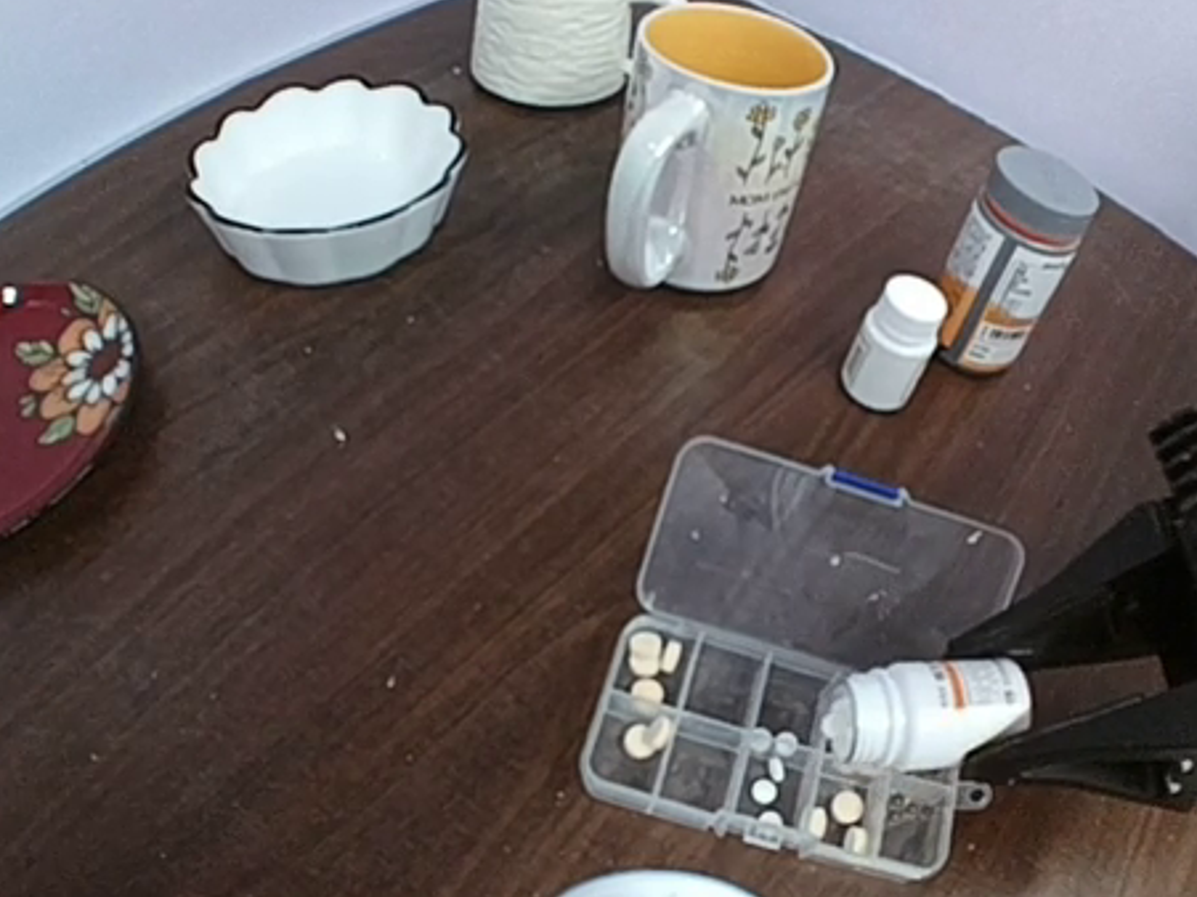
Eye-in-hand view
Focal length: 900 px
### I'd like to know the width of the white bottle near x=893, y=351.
I'd estimate 3.1 cm.

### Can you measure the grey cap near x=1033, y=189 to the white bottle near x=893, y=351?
That's roughly 9.7 cm.

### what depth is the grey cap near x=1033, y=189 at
Its depth is about 34.3 cm.

